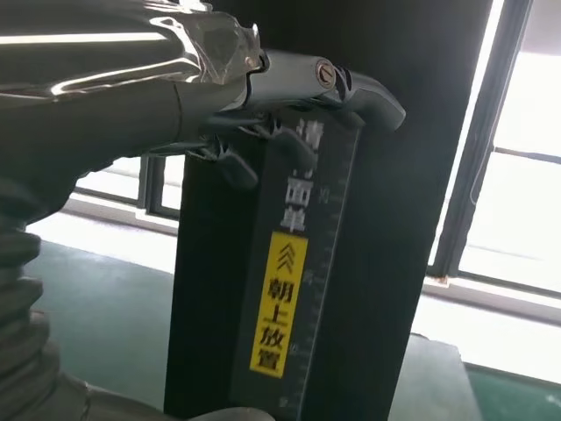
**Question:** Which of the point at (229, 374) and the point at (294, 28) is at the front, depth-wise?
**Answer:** point at (294, 28)

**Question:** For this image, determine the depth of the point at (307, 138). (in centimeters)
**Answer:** 21.5

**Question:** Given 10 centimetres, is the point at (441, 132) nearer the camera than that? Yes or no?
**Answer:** no

